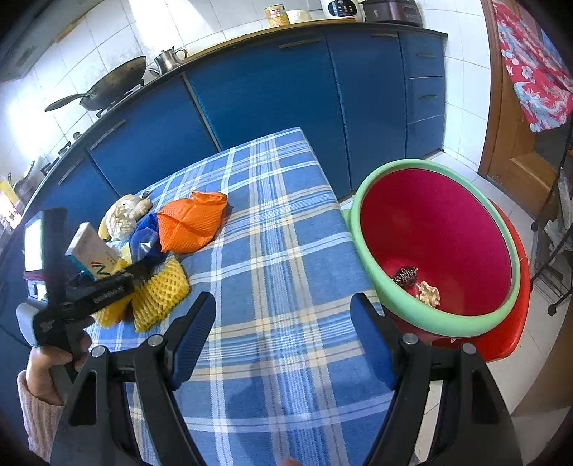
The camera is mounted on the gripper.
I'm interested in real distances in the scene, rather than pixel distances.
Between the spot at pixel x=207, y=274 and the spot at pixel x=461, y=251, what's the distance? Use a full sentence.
The real-world distance between the spot at pixel x=207, y=274 and the spot at pixel x=461, y=251 is approximately 0.391 meters.
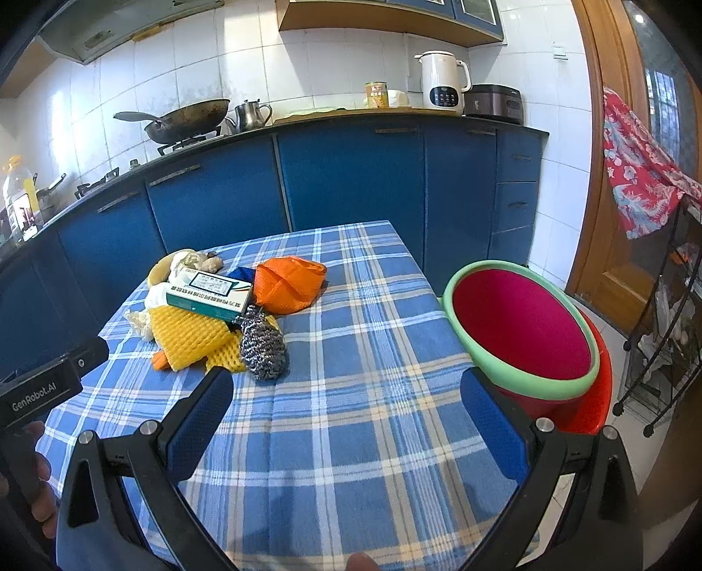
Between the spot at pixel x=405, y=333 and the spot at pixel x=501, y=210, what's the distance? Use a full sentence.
The real-world distance between the spot at pixel x=405, y=333 and the spot at pixel x=501, y=210 is approximately 1.062 meters.
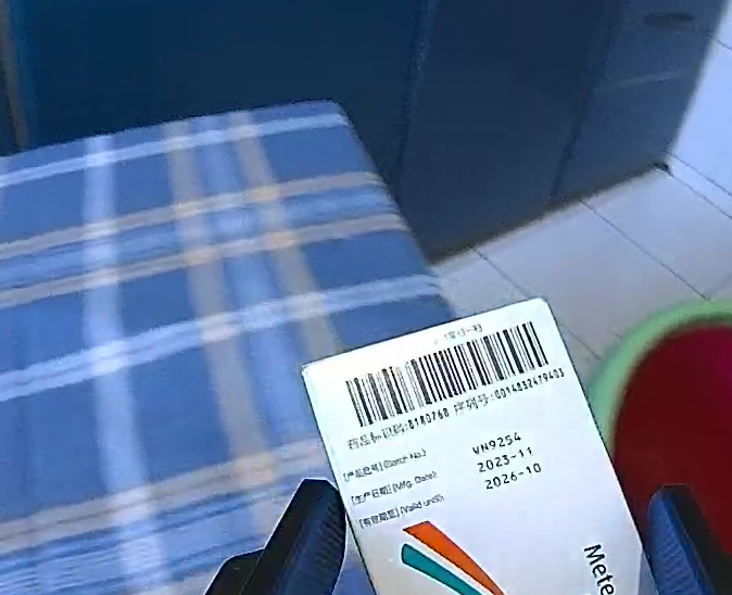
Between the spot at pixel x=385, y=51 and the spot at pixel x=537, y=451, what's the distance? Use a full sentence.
The real-world distance between the spot at pixel x=385, y=51 and the spot at pixel x=537, y=451 is approximately 0.710 meters.
